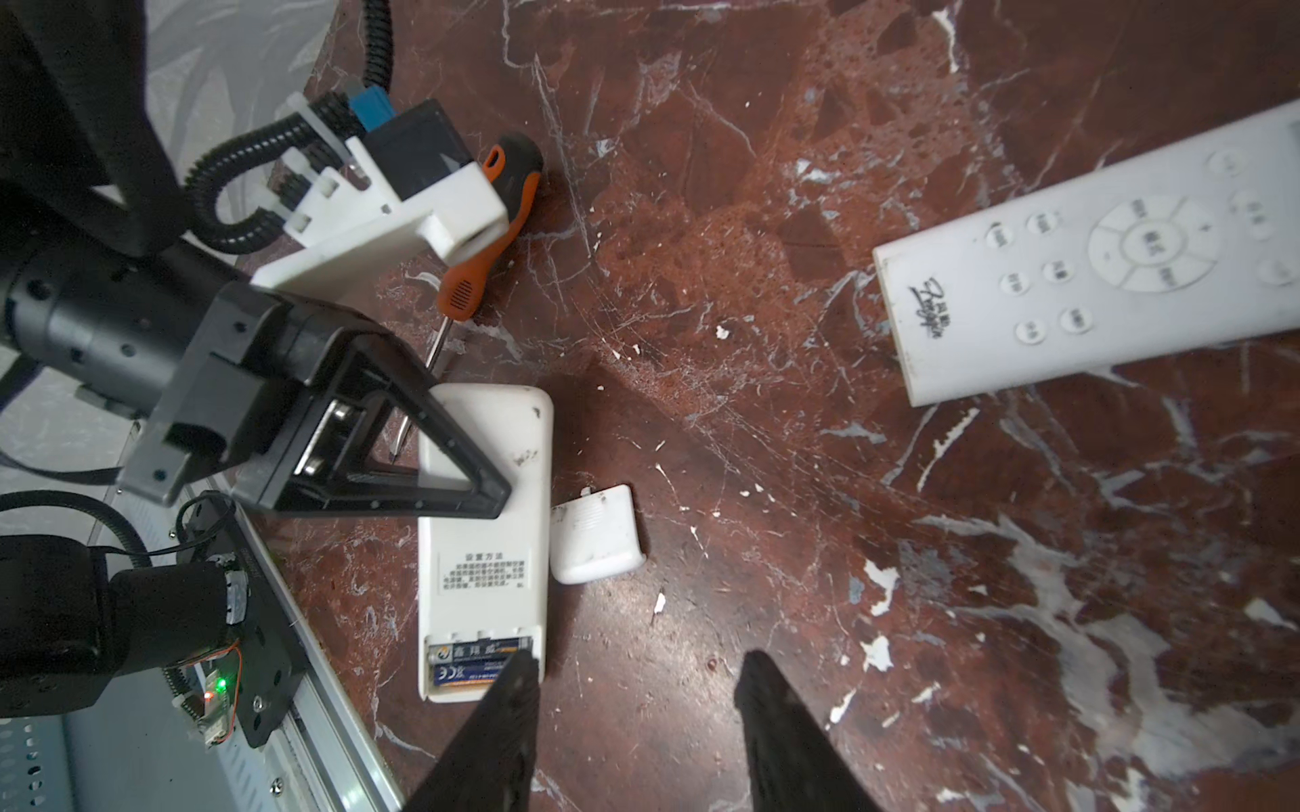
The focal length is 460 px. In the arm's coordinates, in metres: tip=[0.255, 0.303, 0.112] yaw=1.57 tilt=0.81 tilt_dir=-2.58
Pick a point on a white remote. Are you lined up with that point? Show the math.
White remote: pixel (1144, 260)
Spot straight below the gripper: (752, 590)
Gap right in the image ≈ 0.120 m
Gap up in the image ≈ 0.094 m
Image right, in the arm's axes = (cos(yaw), sin(yaw)) = (cos(1.57), sin(1.57)) = (0.001, 1.000)
Image up, in the arm's axes = (-sin(yaw), cos(yaw)) = (-1.000, 0.001)
Move = gap right · image right + gap up · image up = 0.120 · (0.001, 1.000) + 0.094 · (-1.000, 0.001) = (-0.094, 0.120) m
New position = tip + move = (0.255, 0.303) + (-0.094, 0.120) = (0.161, 0.423) m
Distance to move = √((-0.094)² + 0.120²) = 0.152 m
Lined up (within 0.02 m)? 0.152 ≥ 0.02, so no
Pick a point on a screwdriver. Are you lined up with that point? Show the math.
Screwdriver: pixel (512, 167)
Spot straight below the gripper: (752, 590)
Gap right in the image ≈ -0.108 m
Gap up in the image ≈ 0.197 m
Image right, in the arm's axes = (cos(yaw), sin(yaw)) = (cos(1.57), sin(1.57)) = (0.001, 1.000)
Image up, in the arm's axes = (-sin(yaw), cos(yaw)) = (-1.000, 0.001)
Move = gap right · image right + gap up · image up = -0.108 · (0.001, 1.000) + 0.197 · (-1.000, 0.001) = (-0.197, -0.108) m
New position = tip + move = (0.255, 0.303) + (-0.197, -0.108) = (0.058, 0.195) m
Distance to move = √((-0.197)² + (-0.108)²) = 0.225 m
Lined up (within 0.02 m)? 0.225 ≥ 0.02, so no
